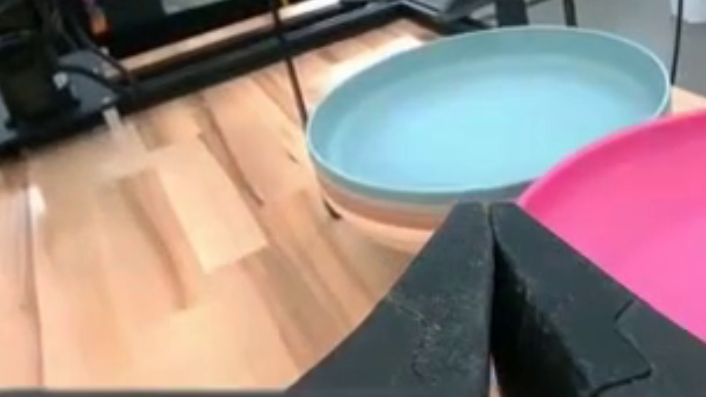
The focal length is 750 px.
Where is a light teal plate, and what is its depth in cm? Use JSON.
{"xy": [444, 128], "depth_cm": 43.9}
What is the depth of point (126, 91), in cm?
70.3
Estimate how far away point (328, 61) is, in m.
0.738
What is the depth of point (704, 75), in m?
2.565
